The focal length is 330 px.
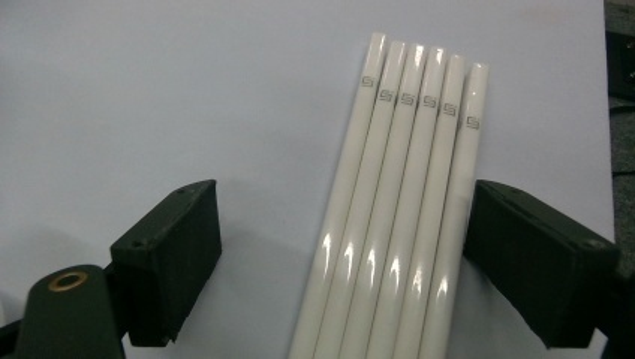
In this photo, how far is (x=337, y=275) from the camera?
0.093 meters

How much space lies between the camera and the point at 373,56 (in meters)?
0.133

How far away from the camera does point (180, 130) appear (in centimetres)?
12.3

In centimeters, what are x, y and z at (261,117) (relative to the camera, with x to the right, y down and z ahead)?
(-2.1, -2.4, 12.6)

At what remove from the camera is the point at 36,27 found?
0.497 ft

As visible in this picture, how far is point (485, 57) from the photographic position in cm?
14.1

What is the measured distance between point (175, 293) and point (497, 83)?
140 mm

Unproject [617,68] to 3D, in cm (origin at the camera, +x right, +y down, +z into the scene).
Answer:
(99.3, -36.7, 106.7)

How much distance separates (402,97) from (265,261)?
77mm

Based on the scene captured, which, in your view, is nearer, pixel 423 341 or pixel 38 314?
pixel 38 314

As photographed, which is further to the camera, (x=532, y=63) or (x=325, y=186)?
(x=532, y=63)

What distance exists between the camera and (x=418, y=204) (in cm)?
10.3

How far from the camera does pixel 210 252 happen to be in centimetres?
8.6

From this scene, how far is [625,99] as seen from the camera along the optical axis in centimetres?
100.5

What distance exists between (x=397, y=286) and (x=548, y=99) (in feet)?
0.337

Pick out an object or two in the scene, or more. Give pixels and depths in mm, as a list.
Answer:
- chopsticks [397,208]: 102 mm

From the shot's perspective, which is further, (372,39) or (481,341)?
(372,39)

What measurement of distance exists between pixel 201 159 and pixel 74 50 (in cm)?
8.8
